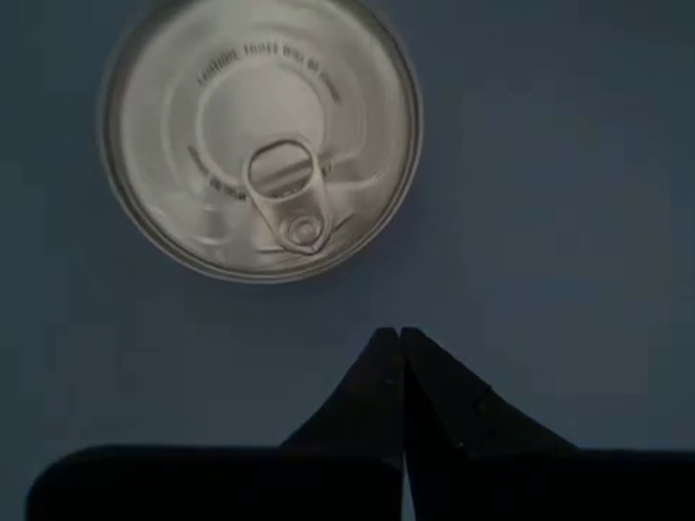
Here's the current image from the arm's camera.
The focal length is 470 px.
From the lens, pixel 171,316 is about 15 cm away.
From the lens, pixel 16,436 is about 15 cm away.
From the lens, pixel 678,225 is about 16 cm away.
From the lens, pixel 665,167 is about 16 cm away.
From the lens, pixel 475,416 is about 6 cm away.
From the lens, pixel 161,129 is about 12 cm away.
